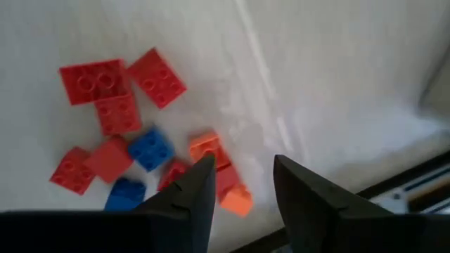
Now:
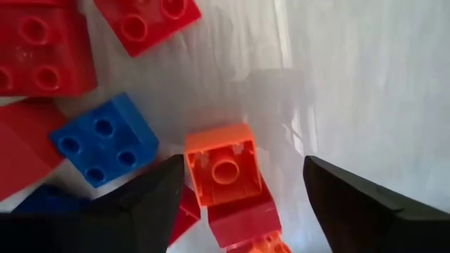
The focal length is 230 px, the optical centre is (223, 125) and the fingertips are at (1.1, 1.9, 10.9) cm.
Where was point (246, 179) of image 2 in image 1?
[219, 157]
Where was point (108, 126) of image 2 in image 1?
[153, 141]
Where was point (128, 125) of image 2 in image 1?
[161, 140]
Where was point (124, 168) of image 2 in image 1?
[161, 160]
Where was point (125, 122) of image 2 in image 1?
[160, 138]
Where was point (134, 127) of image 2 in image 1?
[164, 140]
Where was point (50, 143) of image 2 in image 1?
[127, 153]
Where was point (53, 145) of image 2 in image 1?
[129, 154]
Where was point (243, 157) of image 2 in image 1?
[215, 147]
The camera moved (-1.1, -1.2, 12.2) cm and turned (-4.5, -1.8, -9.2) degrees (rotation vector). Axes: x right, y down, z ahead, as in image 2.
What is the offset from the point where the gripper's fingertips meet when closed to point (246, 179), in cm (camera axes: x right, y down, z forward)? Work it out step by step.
In image 1: (219, 157)
Lens distortion: small
Corrected for the turn = (219, 157) rotated by (4.5, 1.8, 9.2) degrees = (223, 138)
Parallax in y = 138 − 179 = -41 px
Pixels from centre = 138 − 125 = 13 px
Depth = (focal length × move down − pixels from centre × move ahead) / parallax = (230 × (-1.2) − 13 × 12.2) / (-41) = (-276 − 158.6) / (-41) = -434.6 / (-41) = 10.6 cm
Right of the camera = (x − centre x) × depth / focal length = (246 − 223) × 10.6 / 230 = 1.1 cm
Down from the camera = (y − centre y) × depth / focal length = (179 − 125) × 10.6 / 230 = 2.5 cm
From the fingertips = (right, down, depth) − fingertips = (1.1, 2.5, 10.6) − (1.1, 1.9, 10.9) = (0.0, 0.6, -0.3) cm
Between the fingers? yes
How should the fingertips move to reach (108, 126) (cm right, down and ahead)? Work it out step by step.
In image 1: (153, 141)
Lens distortion: small
Corrected for the turn = (153, 141) rotated by (4.5, 1.8, 9.2) degrees = (161, 112)
Parallax in x = 161 − 108 = 53 px
Pixels from centre = 161 − 223 = -62 px
Depth = (focal length × move right − pixels from centre × move ahead) / parallax = (230 × (-1.1) − (-62) × 12.2) / 53 = (-253 − (-756.4)) / 53 = 503.4 / 53 = 9.5 cm
Right of the camera = (x − centre x) × depth / focal length = (108 − 223) × 9.5 / 230 = -4.8 cm
Down from the camera = (y − centre y) × depth / focal length = (126 − 125) × 9.5 / 230 = 0.0 cm
From the fingertips = (right, down, depth) − fingertips = (-4.8, 0.0, 9.5) − (1.1, 1.9, 10.9) = (-5.9, -1.9, -1.4) cm
Between the fingers? no
